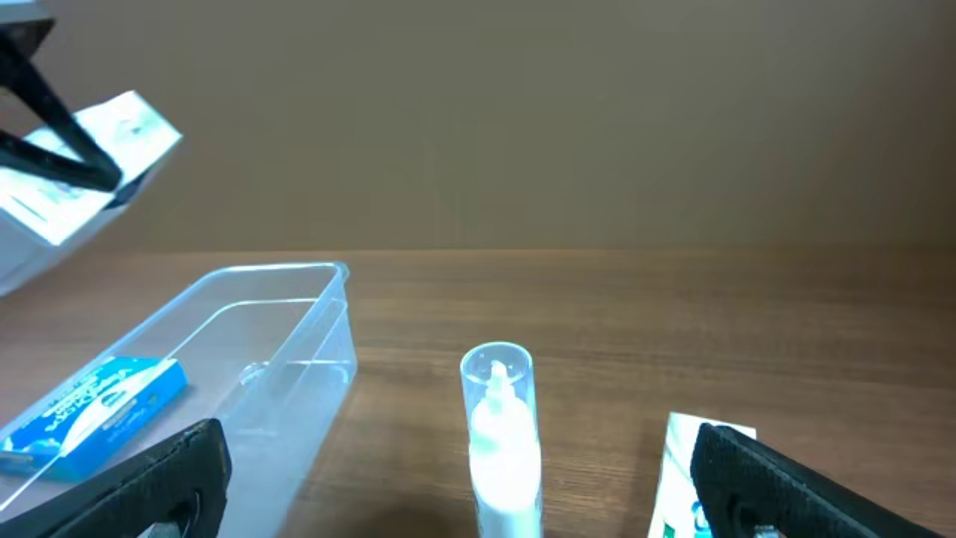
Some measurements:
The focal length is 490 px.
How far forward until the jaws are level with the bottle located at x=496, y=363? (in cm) about 7.7 cm
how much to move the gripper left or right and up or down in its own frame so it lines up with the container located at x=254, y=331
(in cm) 19.6 cm to the left, 15.8 cm down
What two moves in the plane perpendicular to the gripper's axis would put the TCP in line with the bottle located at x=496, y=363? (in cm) 0.8 cm to the right, 3.6 cm down
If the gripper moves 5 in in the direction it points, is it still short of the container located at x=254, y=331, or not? yep
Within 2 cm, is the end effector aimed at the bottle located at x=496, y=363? nope
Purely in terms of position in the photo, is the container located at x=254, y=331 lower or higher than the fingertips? higher
